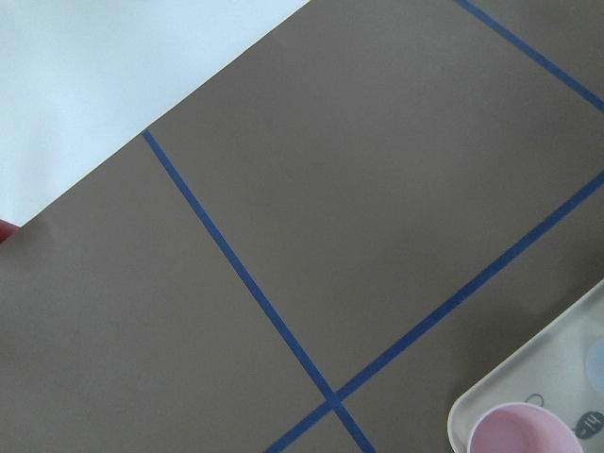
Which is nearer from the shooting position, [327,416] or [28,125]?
[327,416]

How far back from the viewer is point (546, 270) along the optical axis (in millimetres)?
414

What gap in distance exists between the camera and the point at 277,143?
520 mm

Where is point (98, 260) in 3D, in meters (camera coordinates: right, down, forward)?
(-0.242, 0.038, 0.521)

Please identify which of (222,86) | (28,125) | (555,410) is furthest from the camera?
(28,125)

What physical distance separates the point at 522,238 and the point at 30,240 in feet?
1.87

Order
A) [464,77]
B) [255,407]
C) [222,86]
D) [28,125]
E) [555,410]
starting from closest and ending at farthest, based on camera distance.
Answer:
[555,410] → [255,407] → [464,77] → [222,86] → [28,125]

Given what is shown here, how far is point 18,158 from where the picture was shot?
0.73 metres

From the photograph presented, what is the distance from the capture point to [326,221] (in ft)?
1.56

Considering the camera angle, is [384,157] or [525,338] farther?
[384,157]

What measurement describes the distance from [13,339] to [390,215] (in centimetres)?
45.7

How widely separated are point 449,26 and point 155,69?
472 millimetres

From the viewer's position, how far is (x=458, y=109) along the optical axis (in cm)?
48.6

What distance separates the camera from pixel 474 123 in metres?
0.48

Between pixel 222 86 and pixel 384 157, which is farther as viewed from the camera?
pixel 222 86

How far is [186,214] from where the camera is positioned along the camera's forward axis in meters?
0.52

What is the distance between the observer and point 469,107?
484 millimetres

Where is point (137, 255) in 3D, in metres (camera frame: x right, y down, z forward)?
(-0.193, 0.031, 0.512)

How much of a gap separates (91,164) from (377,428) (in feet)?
1.88

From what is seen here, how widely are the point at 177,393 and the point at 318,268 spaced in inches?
7.61

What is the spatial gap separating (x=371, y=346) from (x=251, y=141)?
275mm

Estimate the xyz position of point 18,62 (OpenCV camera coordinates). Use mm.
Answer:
(-527, -309, 810)

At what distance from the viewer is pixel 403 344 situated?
42.0 cm
